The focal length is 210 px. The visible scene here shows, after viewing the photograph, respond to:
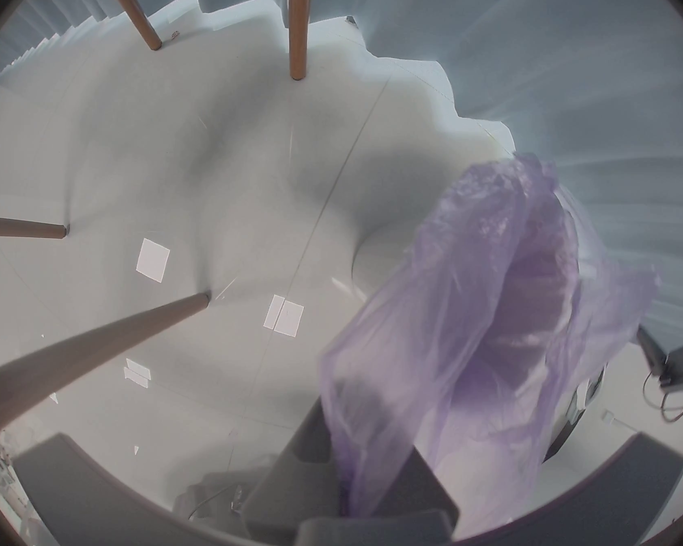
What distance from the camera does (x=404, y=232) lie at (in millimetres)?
356

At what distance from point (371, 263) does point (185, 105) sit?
425 millimetres

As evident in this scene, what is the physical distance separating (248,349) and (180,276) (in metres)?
0.17

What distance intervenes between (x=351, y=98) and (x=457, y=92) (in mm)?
206

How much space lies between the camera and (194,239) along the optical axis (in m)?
0.29

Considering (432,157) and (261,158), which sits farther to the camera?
(432,157)

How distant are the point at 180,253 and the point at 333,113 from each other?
341 mm

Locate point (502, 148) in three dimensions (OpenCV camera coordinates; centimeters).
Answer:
(39.7, -30.7, 39.2)

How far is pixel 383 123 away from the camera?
0.32m

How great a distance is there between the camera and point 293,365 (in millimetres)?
357

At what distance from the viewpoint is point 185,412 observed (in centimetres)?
32.3

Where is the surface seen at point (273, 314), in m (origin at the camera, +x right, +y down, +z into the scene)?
(-0.112, 0.069, 0.336)

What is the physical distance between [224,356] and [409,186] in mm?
450

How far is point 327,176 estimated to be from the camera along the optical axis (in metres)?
0.32

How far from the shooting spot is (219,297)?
0.31 meters

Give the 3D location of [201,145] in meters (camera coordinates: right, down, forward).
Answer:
(-0.223, -0.203, 0.265)

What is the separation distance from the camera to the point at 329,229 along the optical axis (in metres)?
0.34

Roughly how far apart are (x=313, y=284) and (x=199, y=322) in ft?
0.68

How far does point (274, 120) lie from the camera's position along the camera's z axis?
28.4cm

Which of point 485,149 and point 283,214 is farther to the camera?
point 485,149

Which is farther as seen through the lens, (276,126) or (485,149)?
(485,149)
